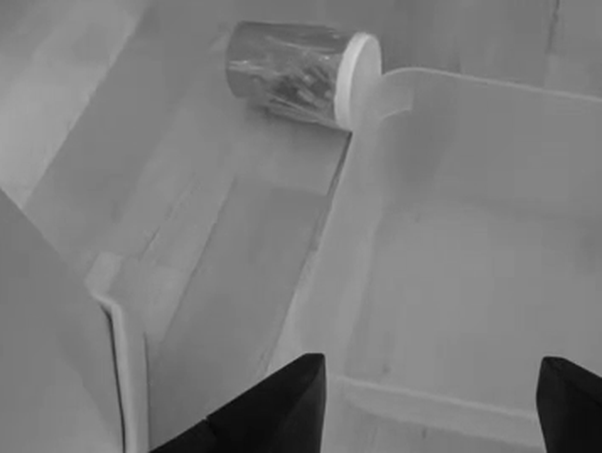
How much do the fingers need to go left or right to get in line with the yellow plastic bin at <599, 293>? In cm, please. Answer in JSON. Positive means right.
{"right_cm": 8.6}
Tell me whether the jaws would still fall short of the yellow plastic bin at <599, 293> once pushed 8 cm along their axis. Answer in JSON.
{"answer": true}
